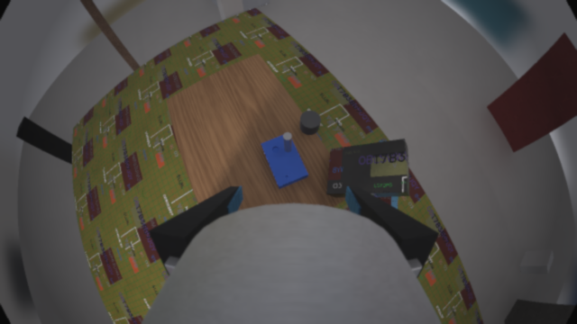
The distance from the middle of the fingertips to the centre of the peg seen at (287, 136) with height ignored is 0.096 m.
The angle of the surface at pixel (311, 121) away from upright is 90°.
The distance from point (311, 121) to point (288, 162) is 0.078 m.
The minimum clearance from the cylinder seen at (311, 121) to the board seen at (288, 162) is 0.025 m.
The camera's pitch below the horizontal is 72°.
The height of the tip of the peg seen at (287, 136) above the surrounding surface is 0.047 m.
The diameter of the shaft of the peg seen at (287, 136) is 0.012 m.
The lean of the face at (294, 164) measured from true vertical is 90°.
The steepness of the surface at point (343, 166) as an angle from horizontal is 39°.
